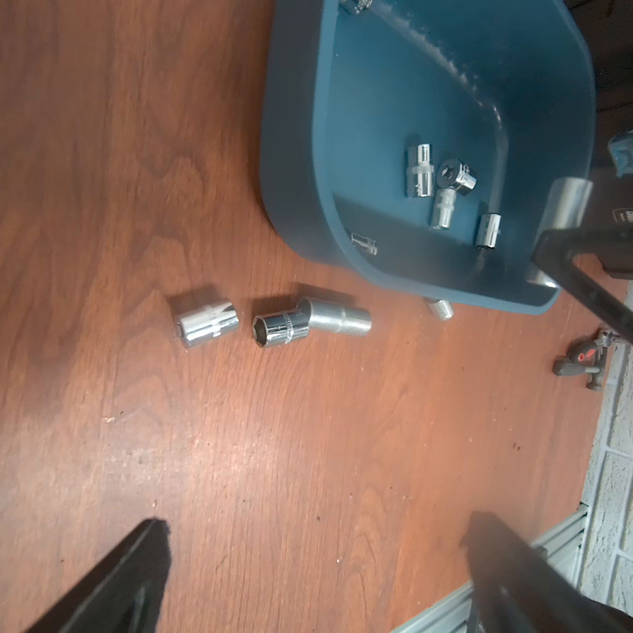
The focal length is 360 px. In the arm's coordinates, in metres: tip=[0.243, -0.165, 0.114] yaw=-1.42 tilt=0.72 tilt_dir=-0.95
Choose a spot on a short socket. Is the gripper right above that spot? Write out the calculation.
Short socket: at (205, 323)
Spot straight below the gripper: (193, 400)
Error right in the image ≈ 0.002 m
Error up in the image ≈ 0.039 m
Image right, in the arm's axes = (cos(yaw), sin(yaw)) = (cos(-1.42), sin(-1.42)) = (0.150, -0.989)
Image up, in the arm's axes = (-sin(yaw), cos(yaw)) = (0.989, 0.150)
Move = error right × image right + error up × image up = 0.002 × (0.150, -0.989) + 0.039 × (0.989, 0.150) = (0.039, 0.004) m
New position = tip + move = (0.243, -0.165) + (0.039, 0.004) = (0.282, -0.161) m
Length of the move = √(0.039² + 0.004²) = 0.039 m
Lined up (within 0.02 m)? 0.039 ≥ 0.02, so no
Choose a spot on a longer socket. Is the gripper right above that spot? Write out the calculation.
Longer socket: at (341, 318)
Spot straight below the gripper: (193, 400)
Error right in the image ≈ 0.080 m
Error up in the image ≈ 0.033 m
Image right, in the arm's axes = (cos(yaw), sin(yaw)) = (cos(-1.42), sin(-1.42)) = (0.150, -0.989)
Image up, in the arm's axes = (-sin(yaw), cos(yaw)) = (0.989, 0.150)
Move = error right × image right + error up × image up = 0.080 × (0.150, -0.989) + 0.033 × (0.989, 0.150) = (0.045, -0.074) m
New position = tip + move = (0.243, -0.165) + (0.045, -0.074) = (0.288, -0.239) m
Length of the move = √(0.045² + (-0.074)²) = 0.087 m
Lined up (within 0.02 m)? 0.087 ≥ 0.02, so no
